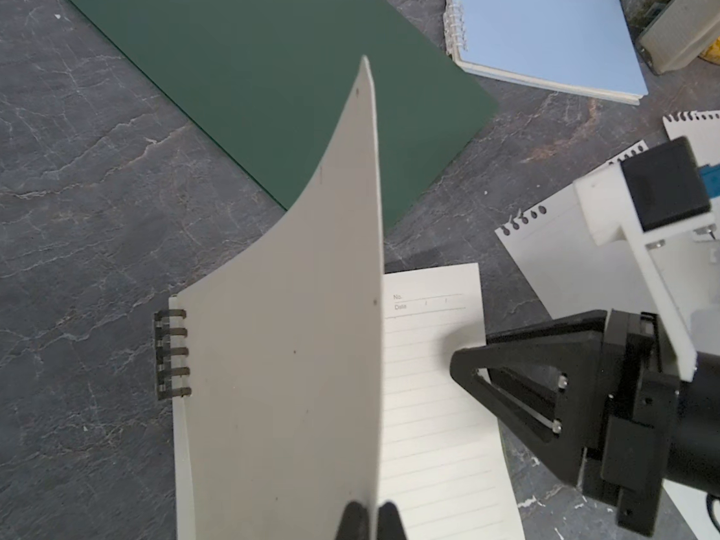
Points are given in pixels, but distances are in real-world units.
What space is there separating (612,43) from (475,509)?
39.5cm

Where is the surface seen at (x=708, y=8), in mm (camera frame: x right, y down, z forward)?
(291, -205, 354)

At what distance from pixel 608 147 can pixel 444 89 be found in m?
0.15

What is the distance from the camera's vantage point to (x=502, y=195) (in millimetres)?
322

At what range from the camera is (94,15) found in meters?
0.29

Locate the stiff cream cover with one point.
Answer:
(294,349)

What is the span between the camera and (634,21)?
0.41m

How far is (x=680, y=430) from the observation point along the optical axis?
0.18 meters

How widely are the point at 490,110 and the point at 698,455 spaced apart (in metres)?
0.26

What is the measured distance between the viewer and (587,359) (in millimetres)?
189

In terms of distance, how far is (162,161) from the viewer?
0.27 metres

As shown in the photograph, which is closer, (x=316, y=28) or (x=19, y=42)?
(x=19, y=42)

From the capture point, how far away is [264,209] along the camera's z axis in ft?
0.91

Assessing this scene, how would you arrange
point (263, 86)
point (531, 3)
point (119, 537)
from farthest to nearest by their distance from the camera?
point (531, 3) > point (263, 86) > point (119, 537)

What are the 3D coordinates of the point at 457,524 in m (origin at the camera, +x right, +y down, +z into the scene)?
(0.054, 0.132, 0.240)

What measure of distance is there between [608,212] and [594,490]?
0.12m

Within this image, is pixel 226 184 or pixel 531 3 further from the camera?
pixel 531 3

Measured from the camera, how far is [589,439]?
7.52 inches
